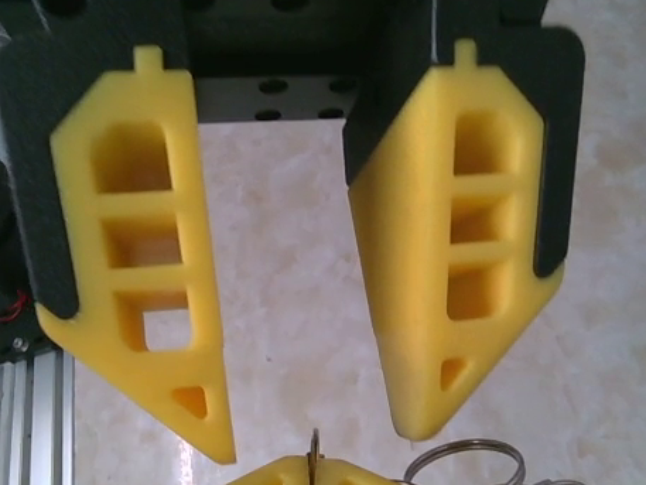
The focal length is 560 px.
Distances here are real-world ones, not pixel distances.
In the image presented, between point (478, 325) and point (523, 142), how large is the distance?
0.030 meters

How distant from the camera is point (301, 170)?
54.3 cm

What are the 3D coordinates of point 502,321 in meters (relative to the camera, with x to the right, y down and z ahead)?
(0.030, 0.013, 0.093)

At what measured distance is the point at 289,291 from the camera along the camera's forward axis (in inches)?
18.74

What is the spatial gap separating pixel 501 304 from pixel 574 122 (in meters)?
0.031

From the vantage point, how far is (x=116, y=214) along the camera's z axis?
3.08 inches

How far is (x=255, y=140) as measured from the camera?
0.577 m

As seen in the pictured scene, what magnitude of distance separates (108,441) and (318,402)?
178 millimetres

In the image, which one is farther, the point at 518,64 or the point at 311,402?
the point at 311,402

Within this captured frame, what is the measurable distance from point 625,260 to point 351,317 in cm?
21.5

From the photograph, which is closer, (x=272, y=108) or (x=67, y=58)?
(x=67, y=58)

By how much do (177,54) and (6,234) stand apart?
0.479m

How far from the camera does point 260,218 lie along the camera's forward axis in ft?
1.717

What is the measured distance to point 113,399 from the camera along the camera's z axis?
0.458 metres

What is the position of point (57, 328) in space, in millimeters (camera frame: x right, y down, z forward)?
(-39, 13, 79)

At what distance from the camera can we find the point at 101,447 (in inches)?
17.24

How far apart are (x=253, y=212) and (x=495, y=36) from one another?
0.454m

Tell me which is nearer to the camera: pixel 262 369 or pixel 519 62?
pixel 519 62

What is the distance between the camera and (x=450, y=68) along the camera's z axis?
84mm

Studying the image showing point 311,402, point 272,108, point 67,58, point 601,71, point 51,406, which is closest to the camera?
point 67,58

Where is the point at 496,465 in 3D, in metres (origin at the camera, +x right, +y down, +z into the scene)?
(0.119, 0.153, 0.371)

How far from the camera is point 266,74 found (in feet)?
0.392

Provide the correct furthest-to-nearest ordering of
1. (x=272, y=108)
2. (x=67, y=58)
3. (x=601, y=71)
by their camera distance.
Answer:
(x=601, y=71) → (x=272, y=108) → (x=67, y=58)
